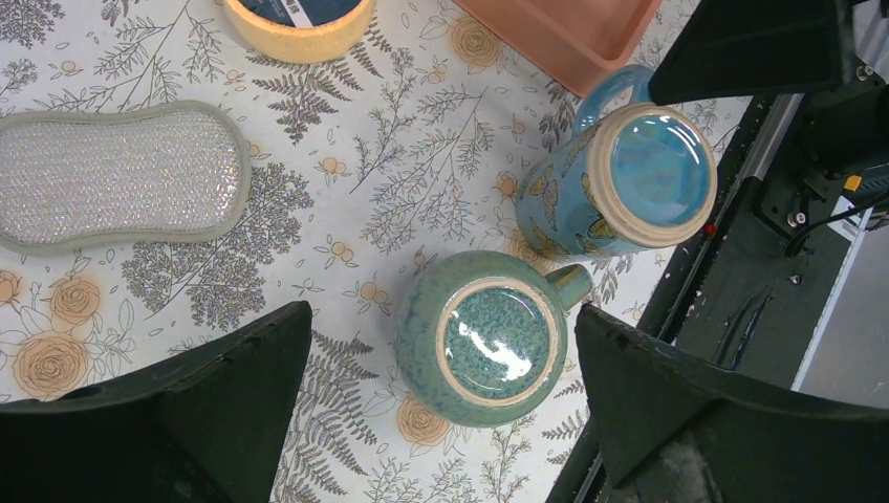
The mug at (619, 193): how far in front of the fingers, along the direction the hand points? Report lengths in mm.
101
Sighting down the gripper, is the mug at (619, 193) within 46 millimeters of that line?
No.
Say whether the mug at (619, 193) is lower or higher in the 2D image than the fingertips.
Higher.
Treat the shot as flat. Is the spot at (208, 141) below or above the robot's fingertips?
Above.
